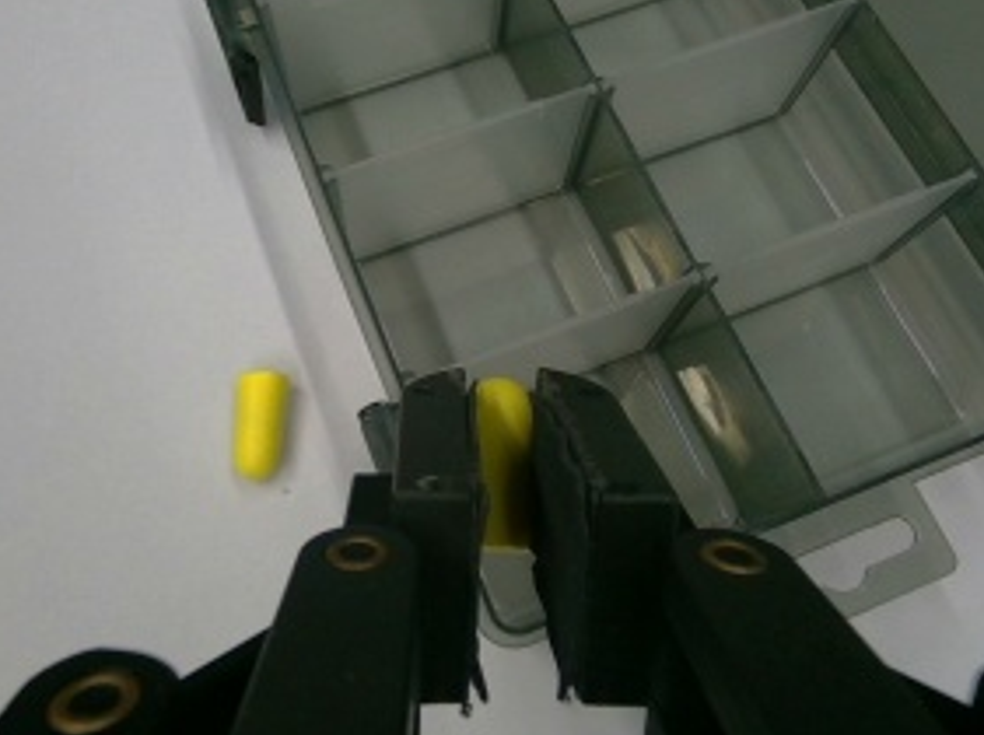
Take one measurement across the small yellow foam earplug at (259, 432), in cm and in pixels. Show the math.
Real size ≈ 2.5 cm
Endpoints: (257, 481), (263, 372)
Apparent size = sqrt((263 - 257)^2 + (481 - 372)^2) = 109 px
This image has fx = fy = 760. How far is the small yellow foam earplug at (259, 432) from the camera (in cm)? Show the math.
Depth = focal length * real size / apparent size = 760 * 2.5 / 109 = 17.4 cm
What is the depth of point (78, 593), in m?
0.174
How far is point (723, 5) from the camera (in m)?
0.217
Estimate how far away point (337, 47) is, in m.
0.190
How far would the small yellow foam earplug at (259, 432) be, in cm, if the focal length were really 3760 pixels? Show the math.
Depth = focal length * real size / apparent size = 3760 * 2.5 / 109 = 86.2 cm
